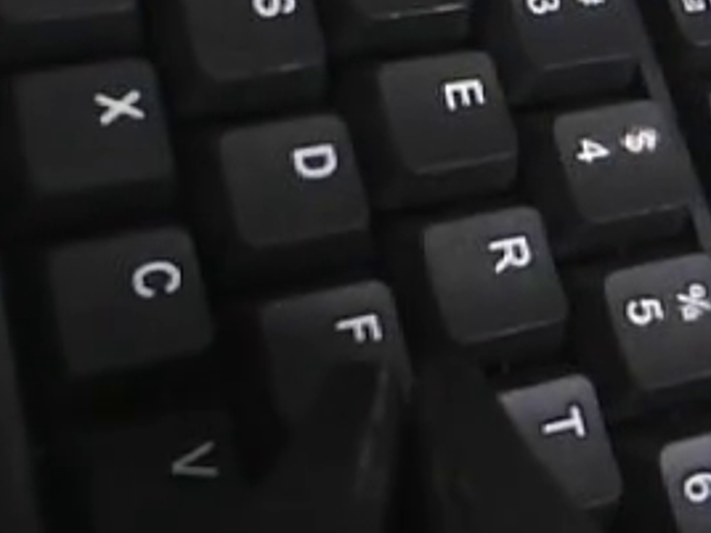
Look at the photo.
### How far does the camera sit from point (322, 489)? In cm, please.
9.2 cm.

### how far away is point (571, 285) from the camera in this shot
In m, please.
0.147 m.

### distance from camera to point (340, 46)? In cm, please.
14.7 cm.

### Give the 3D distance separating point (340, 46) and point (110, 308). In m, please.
0.040 m.

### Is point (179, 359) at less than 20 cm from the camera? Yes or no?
Yes.

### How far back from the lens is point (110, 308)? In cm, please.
13.1 cm.

